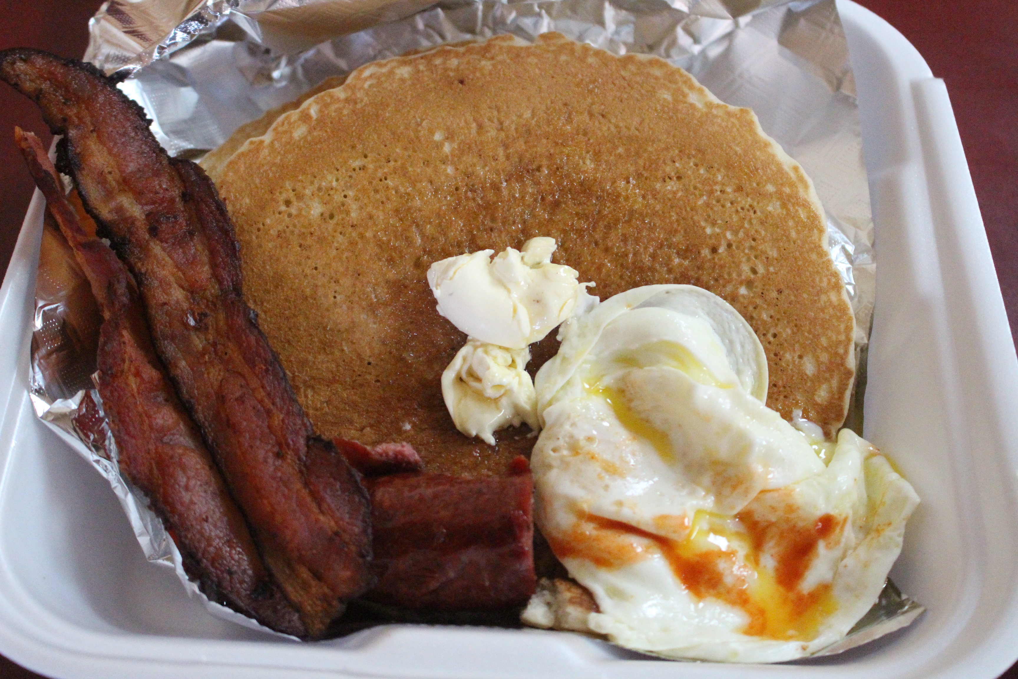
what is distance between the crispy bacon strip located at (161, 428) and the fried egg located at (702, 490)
12.3 centimeters

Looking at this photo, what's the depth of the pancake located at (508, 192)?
23.4 centimeters

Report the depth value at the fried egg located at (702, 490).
19.8 centimeters

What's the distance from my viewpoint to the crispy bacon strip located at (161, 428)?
19.5 centimeters

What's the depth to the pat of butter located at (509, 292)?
20.9 centimeters

